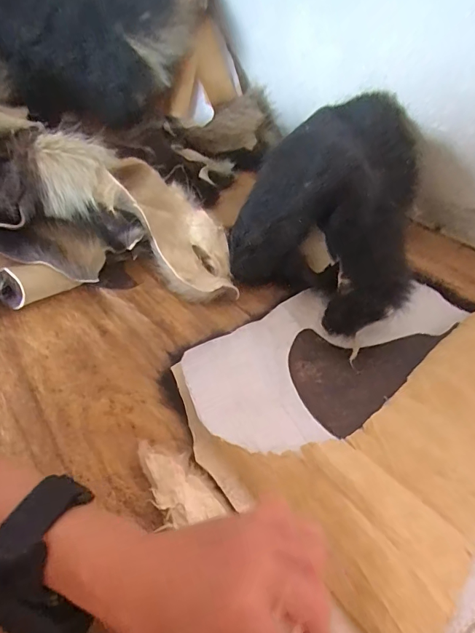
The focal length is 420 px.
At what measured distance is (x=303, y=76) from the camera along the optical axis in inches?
24.35

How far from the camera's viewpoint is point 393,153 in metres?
0.463

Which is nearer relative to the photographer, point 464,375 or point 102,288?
point 464,375

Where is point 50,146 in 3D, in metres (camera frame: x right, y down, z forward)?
(-0.178, -0.162, 0.403)

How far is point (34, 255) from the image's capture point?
430 millimetres

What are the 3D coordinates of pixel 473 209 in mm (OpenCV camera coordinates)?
(280, -127, 503)

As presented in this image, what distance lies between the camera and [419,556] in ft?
0.885

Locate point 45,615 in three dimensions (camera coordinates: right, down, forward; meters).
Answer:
(-0.108, 0.169, 0.238)

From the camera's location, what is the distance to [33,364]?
39.6cm

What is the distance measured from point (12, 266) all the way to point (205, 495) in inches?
11.88

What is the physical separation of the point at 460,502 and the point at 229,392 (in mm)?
186

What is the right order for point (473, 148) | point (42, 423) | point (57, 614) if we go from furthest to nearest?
point (473, 148) > point (42, 423) > point (57, 614)

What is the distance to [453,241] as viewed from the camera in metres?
0.529

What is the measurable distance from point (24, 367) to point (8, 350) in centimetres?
3.0

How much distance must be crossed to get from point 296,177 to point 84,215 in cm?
23.0

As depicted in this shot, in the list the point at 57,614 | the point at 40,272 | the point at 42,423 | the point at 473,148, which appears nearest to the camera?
the point at 57,614

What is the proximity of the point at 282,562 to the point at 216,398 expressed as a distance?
14.8 cm

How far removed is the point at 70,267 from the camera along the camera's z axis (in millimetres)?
433

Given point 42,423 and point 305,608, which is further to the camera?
point 42,423

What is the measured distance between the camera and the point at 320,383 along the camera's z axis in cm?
37.7

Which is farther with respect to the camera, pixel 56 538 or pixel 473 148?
pixel 473 148

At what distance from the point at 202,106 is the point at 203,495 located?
0.539 metres

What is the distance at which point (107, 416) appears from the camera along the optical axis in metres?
0.358
